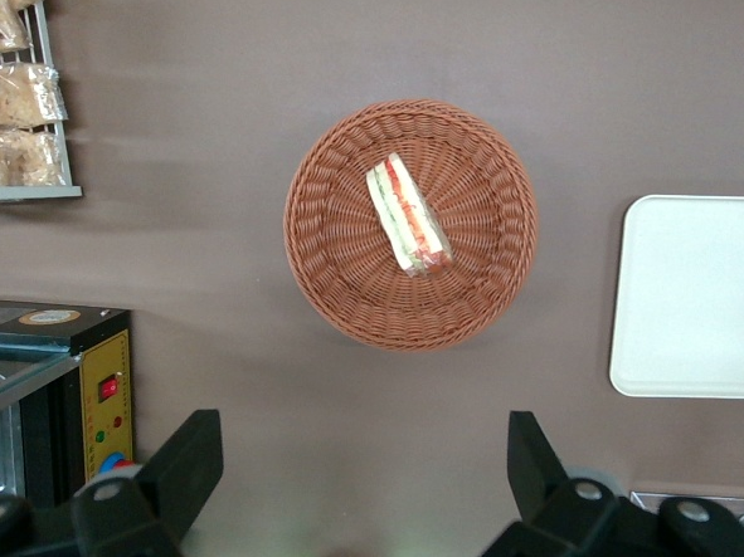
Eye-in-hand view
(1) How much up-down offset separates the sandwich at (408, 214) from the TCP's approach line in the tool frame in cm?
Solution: 4.3 centimeters up
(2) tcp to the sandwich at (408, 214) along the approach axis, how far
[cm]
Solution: 36.7 centimeters
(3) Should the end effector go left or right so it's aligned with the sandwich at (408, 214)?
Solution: Right
